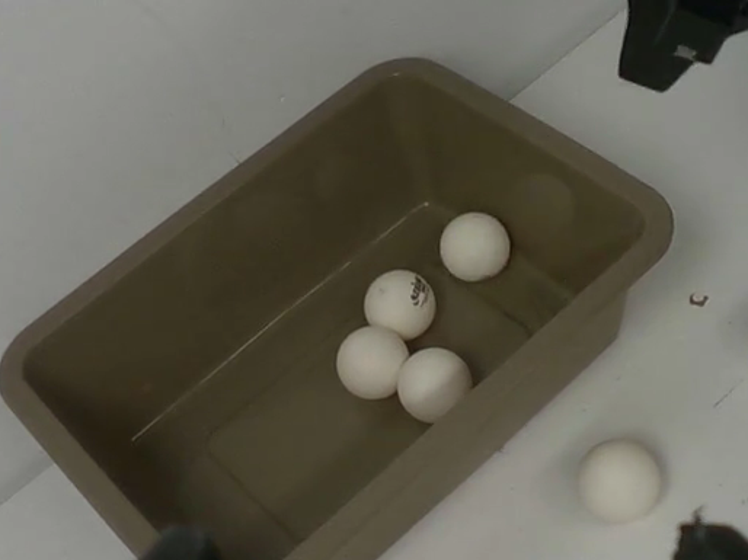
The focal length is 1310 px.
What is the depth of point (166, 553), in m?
0.11
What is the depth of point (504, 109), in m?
0.72
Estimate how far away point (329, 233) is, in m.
0.77
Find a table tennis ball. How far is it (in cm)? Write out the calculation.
Location: (399, 300)
Edges: (368, 288), (434, 317)
Size in the image = √((434 - 368)² + (317 - 288)²) = 72 px
Actual size ≈ 4.0 cm
Depth = focal length × actual size / size in the image = 1310 × 4.0 / 72 = 72.8 cm
